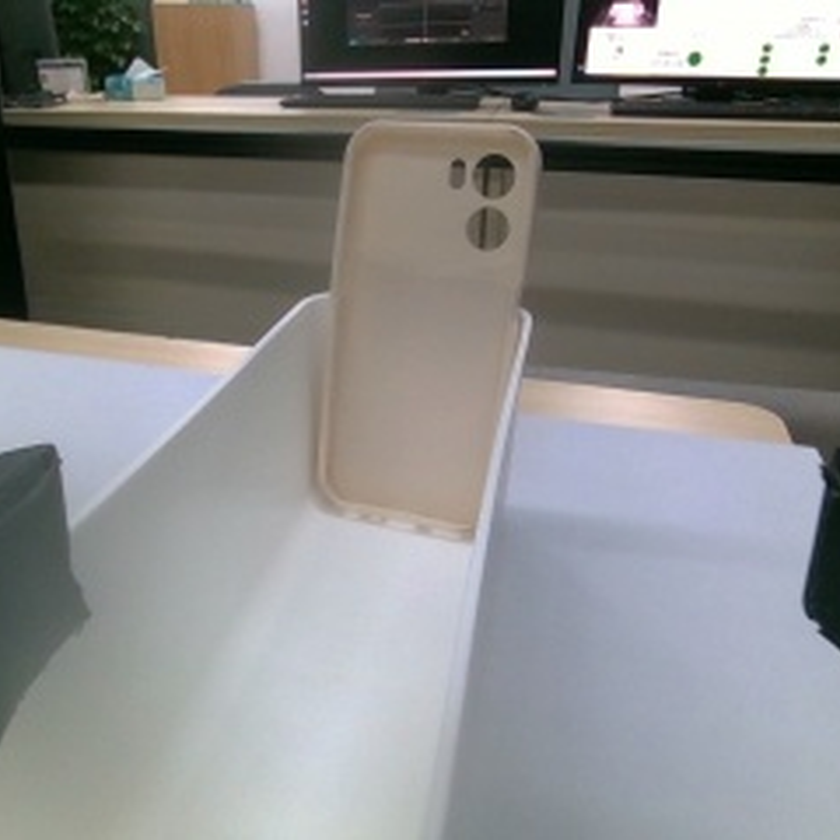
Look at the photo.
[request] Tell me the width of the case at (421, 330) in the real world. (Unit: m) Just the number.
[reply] 0.082
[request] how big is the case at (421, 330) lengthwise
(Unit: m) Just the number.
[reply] 0.169
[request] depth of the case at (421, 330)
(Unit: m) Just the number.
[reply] 0.327
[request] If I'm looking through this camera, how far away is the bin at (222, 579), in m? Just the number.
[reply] 0.258
